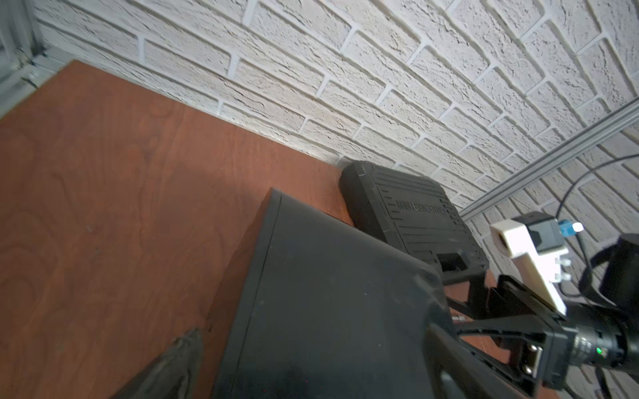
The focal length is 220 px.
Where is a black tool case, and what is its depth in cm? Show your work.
Pixel: (400, 206)
Endpoints: (343, 170), (488, 264)
Size in the image = sqrt((488 - 343)^2 + (264 - 170)^2) = 173 px
True size: about 41.2 cm
Distance = focal length * true size / size in the image = 220 * 41.2 / 173 = 52.4 cm
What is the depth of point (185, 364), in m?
0.081
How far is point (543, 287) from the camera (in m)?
0.248
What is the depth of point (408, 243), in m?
0.424
